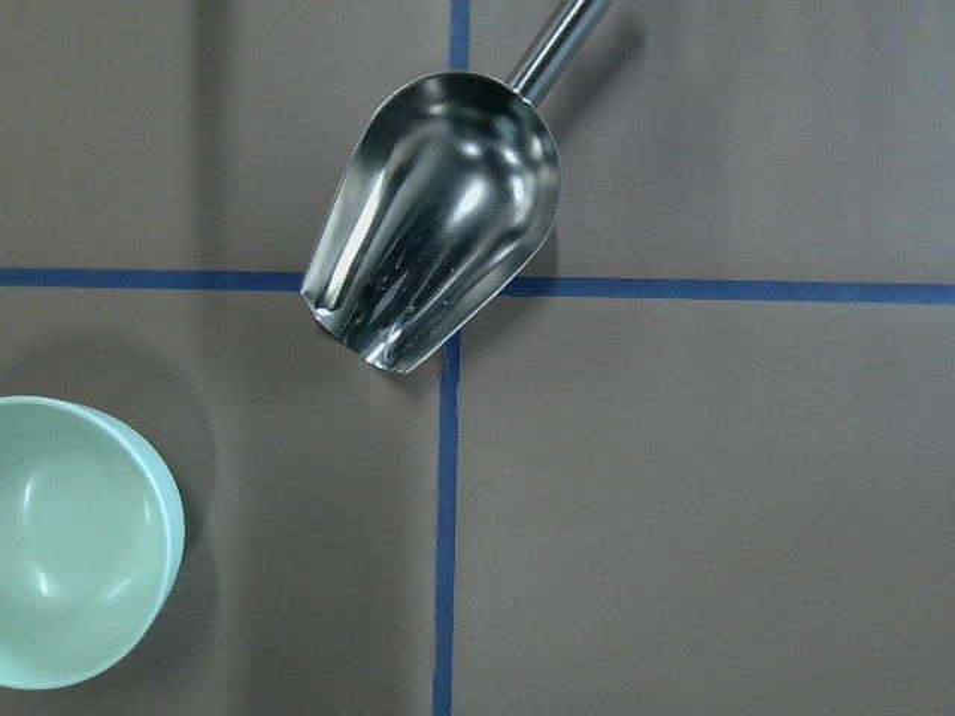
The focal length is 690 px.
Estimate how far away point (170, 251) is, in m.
0.363
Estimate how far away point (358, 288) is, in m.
0.342
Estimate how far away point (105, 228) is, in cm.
36.4
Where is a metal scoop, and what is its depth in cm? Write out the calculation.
Pixel: (433, 284)
Endpoints: (362, 134), (555, 207)
Size in pixels = sqrt((555 - 362)^2 + (207 - 134)^2) = 206 px
Real size ≈ 9.5 cm
Depth = focal length * real size / size in pixels = 690 * 9.5 / 206 = 31.8 cm
